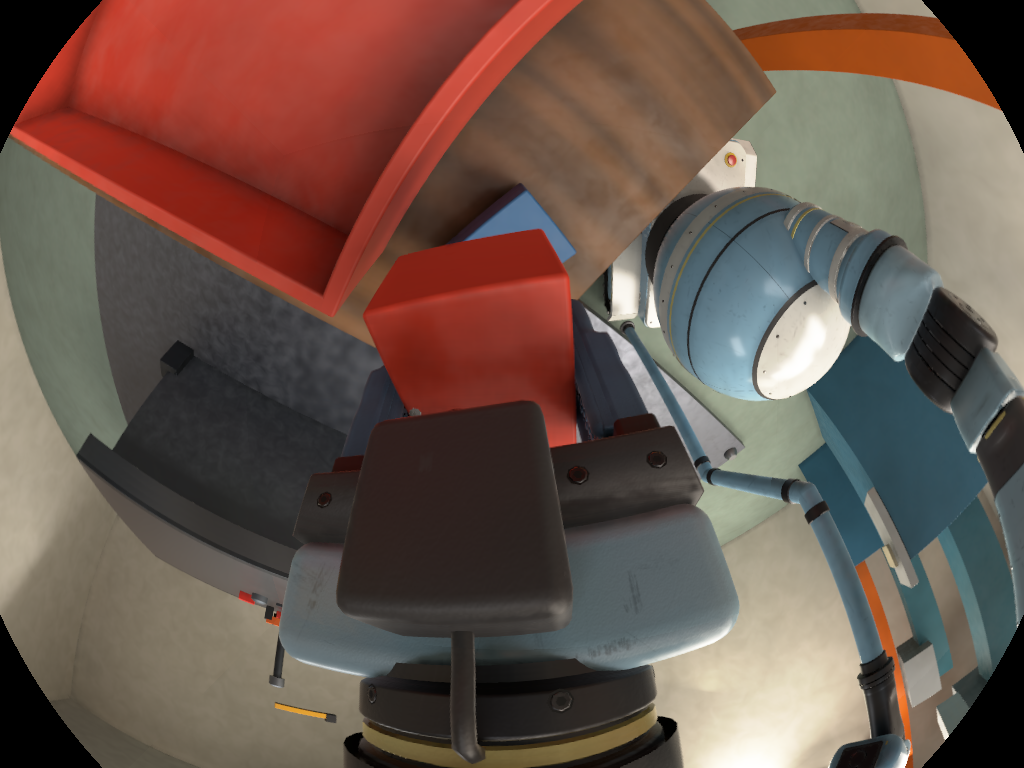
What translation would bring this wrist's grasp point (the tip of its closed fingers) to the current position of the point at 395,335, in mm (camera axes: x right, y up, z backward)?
(-24, -7, 62)

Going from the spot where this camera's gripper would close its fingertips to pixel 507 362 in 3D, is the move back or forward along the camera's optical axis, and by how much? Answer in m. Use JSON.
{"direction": "back", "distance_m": 0.053}

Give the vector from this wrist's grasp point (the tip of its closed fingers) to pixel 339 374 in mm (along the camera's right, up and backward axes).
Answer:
(-719, 19, -1147)

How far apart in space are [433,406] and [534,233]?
0.073m

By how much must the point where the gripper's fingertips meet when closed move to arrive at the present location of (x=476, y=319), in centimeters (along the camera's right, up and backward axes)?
(0.0, -0.3, 6.3)

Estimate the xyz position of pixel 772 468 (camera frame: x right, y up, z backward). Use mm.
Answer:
(2331, -756, -2337)

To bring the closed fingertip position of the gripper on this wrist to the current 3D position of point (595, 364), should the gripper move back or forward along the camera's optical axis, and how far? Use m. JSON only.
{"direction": "back", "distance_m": 0.048}

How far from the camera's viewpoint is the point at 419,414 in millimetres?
61

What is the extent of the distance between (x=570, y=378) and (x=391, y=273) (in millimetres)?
72

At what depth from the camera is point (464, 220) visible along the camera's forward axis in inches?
9.82

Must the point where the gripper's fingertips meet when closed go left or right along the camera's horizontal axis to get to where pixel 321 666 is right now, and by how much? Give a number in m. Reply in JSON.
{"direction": "left", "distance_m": 0.028}

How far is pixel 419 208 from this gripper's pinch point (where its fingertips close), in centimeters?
15.8

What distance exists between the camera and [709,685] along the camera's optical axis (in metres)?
2.581

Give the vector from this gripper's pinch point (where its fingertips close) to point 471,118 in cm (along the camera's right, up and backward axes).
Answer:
(-2.0, 17.4, -3.8)

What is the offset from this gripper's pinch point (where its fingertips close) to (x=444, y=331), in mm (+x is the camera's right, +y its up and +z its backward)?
(-9, -6, 62)

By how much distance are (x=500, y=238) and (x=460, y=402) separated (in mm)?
62

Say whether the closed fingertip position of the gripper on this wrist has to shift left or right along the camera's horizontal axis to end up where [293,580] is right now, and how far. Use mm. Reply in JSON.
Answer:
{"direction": "left", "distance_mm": 38}

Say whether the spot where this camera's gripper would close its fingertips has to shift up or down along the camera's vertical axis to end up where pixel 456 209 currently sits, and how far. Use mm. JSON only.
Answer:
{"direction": "up", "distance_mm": 117}

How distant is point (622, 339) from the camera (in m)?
1.286

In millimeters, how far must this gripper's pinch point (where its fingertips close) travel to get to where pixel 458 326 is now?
63
